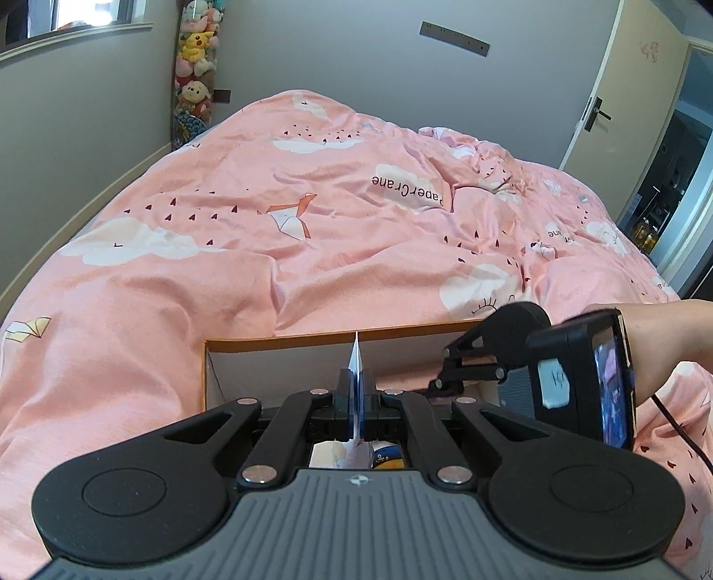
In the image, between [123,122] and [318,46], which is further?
[318,46]

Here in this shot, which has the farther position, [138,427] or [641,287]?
[641,287]

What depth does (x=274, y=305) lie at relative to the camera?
363 millimetres

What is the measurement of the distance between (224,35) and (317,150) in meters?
1.59

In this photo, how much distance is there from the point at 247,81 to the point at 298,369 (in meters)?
2.02

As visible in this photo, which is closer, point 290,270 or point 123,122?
point 290,270

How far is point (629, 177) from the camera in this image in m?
1.69

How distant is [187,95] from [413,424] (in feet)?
6.87

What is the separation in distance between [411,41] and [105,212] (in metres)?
1.81

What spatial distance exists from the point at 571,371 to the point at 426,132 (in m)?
1.29

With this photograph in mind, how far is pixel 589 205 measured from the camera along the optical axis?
103.4 centimetres

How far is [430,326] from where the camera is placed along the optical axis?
27.2cm

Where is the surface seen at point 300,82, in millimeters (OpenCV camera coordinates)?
(-343, -1271, 1640)

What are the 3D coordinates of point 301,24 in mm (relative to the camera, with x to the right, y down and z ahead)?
(-318, -1541, 1375)

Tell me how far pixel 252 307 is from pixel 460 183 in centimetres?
58.3

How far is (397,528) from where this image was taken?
4.5 cm

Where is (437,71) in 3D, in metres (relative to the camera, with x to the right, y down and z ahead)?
(0.459, -1.312, 1.557)

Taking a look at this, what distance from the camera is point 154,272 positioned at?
0.913ft

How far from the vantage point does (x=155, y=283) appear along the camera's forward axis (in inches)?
10.67

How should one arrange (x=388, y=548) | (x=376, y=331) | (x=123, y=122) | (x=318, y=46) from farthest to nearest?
(x=318, y=46)
(x=123, y=122)
(x=376, y=331)
(x=388, y=548)

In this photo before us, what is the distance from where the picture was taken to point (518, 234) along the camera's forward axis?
0.65 metres

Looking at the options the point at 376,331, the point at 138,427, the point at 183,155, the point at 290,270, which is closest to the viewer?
the point at 138,427

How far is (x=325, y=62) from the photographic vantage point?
1551 millimetres
